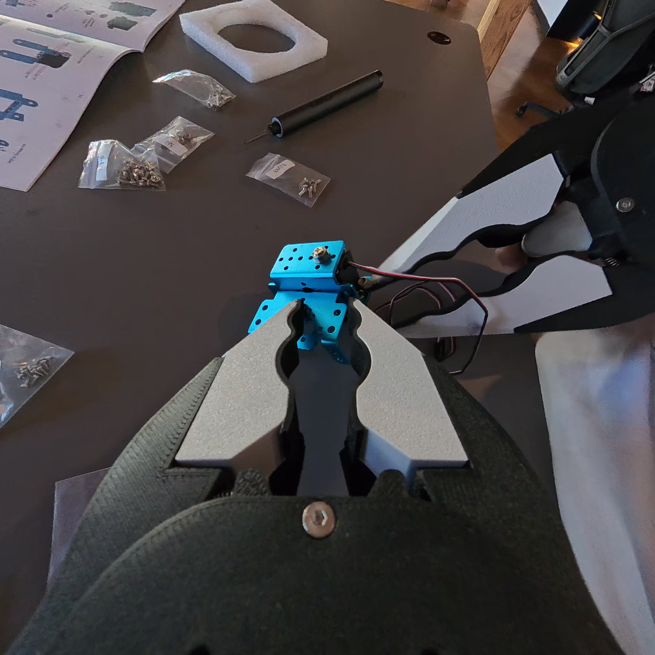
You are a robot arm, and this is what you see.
checking depth order, point (541, 261) or point (389, 455) nearer the camera?
=> Point (389, 455) is in front.
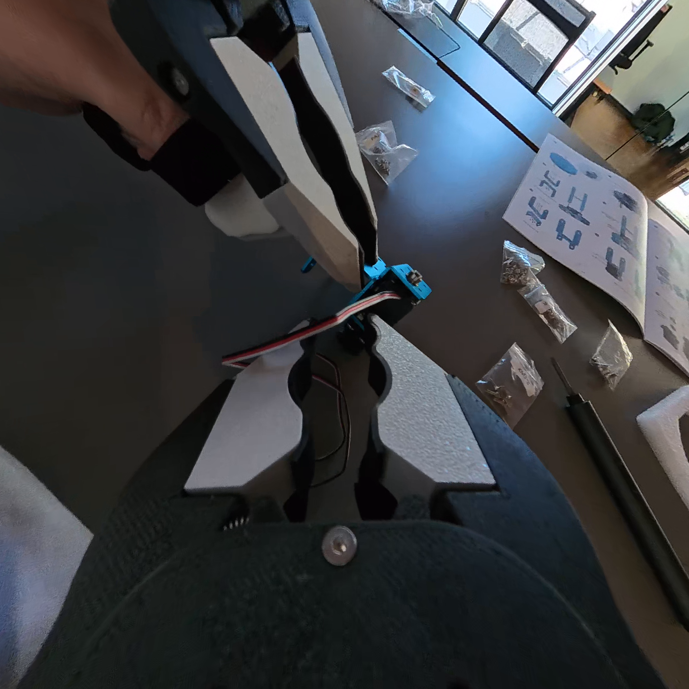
checking depth order, point (664, 36) or point (26, 249) nearer the camera?
=> Point (26, 249) is in front.
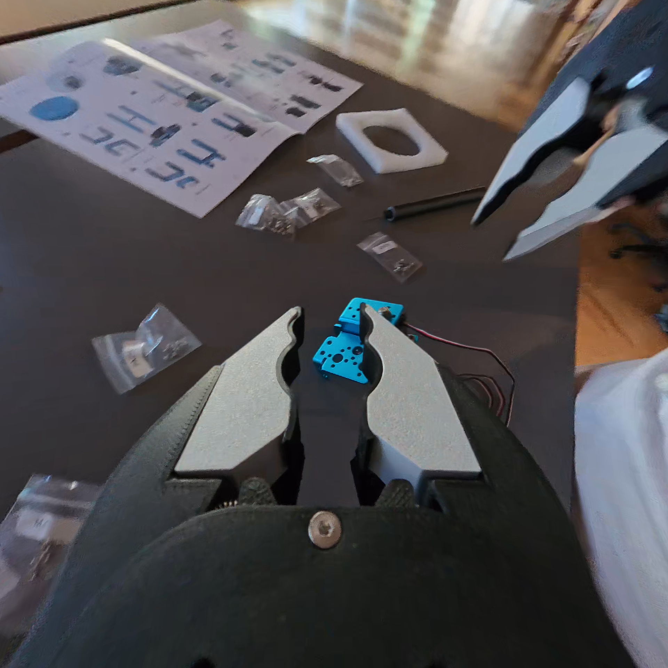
checking depth order, point (530, 262) or point (568, 358) nearer the camera?
=> Point (568, 358) is in front.
